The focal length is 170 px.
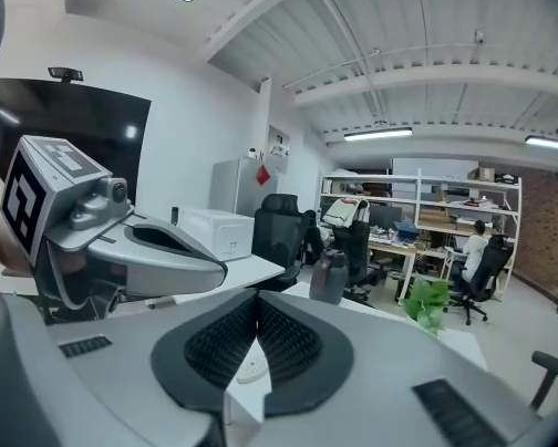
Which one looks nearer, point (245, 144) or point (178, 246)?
point (178, 246)

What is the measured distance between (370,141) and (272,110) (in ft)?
8.33

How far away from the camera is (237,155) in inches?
75.94

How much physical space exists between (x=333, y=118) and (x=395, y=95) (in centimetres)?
125.4

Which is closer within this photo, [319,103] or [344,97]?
[344,97]

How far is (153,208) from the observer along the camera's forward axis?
1.31 m

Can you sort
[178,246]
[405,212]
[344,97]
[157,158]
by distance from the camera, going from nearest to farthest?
[178,246] < [157,158] < [344,97] < [405,212]

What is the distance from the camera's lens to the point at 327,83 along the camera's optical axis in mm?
1886

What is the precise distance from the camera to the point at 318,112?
2714 millimetres

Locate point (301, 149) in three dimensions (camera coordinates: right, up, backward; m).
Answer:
(0.388, 1.194, -2.583)

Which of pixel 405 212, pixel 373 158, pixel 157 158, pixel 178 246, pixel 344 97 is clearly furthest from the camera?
pixel 373 158

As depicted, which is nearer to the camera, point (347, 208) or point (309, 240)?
point (347, 208)

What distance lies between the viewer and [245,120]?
190.4 centimetres

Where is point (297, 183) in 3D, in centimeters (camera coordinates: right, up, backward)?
(29.9, 64.5, -264.2)

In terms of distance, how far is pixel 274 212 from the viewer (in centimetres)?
145.6

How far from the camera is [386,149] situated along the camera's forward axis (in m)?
3.11

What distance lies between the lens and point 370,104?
7.163 feet

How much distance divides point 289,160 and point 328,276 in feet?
6.94

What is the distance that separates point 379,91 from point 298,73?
47.49 inches

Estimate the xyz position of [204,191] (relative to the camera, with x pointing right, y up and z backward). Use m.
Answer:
(-0.811, 0.337, -1.688)

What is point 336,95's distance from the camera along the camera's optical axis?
74.20 inches

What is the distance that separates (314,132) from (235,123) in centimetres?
208.5

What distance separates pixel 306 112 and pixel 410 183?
2432 mm
